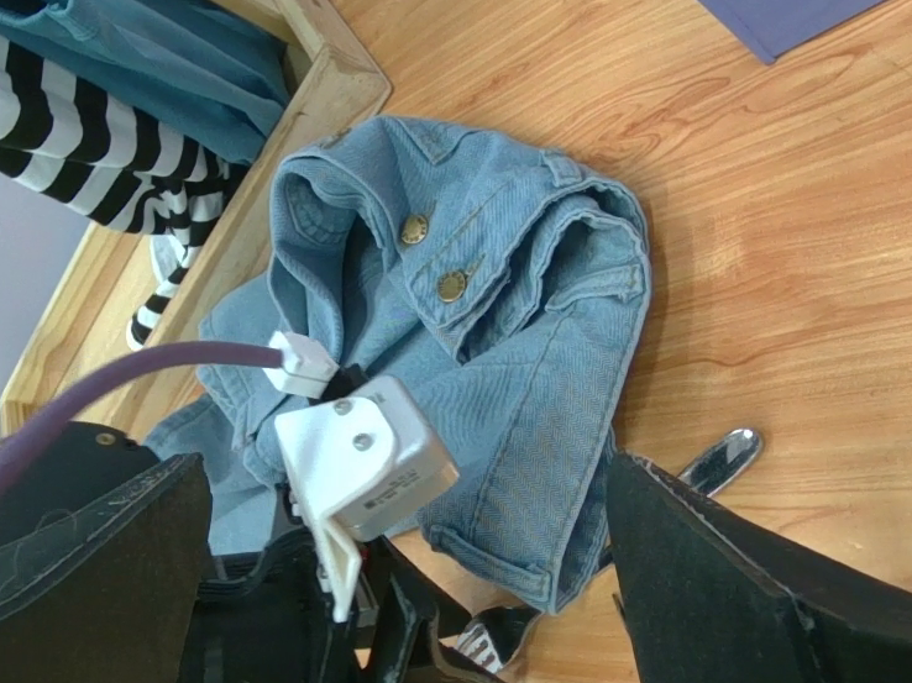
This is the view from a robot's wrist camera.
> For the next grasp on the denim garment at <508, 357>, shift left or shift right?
right
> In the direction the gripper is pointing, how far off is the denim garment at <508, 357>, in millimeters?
152
